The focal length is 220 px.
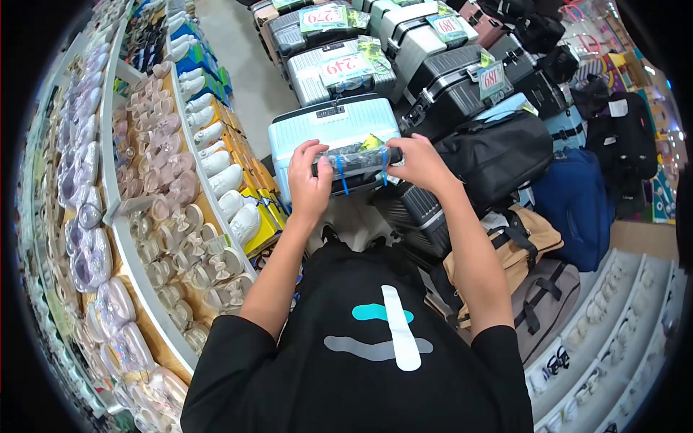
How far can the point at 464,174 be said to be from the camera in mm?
556

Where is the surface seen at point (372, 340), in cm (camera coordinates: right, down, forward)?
(2.4, 16.5, 26.7)

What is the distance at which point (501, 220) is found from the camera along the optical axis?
64.5 centimetres

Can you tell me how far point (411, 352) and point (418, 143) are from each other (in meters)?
0.336

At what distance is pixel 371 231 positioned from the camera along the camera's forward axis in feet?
4.619

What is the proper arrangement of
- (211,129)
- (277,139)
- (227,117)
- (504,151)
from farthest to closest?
(227,117) > (211,129) > (277,139) > (504,151)

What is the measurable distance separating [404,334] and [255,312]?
0.245m

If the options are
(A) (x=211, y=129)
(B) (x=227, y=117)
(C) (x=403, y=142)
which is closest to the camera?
(C) (x=403, y=142)

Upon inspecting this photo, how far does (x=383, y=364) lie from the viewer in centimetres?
22.7

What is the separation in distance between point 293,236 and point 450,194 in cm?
27.4

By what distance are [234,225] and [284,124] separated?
38.6 centimetres

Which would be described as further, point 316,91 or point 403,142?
point 316,91

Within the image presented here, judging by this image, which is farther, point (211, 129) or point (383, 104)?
point (211, 129)

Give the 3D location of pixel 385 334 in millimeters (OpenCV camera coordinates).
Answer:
(43, 165, 282)

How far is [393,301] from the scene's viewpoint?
36.7cm

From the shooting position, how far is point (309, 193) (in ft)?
1.198

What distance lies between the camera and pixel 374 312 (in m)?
0.329

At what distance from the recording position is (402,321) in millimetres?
313

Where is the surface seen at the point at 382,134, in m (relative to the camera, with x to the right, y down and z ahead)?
(0.090, -0.276, 0.695)

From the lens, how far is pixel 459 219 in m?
0.338

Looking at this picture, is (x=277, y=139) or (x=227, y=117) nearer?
(x=277, y=139)

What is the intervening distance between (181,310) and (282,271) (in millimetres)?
502

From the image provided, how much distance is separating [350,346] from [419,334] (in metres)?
0.106
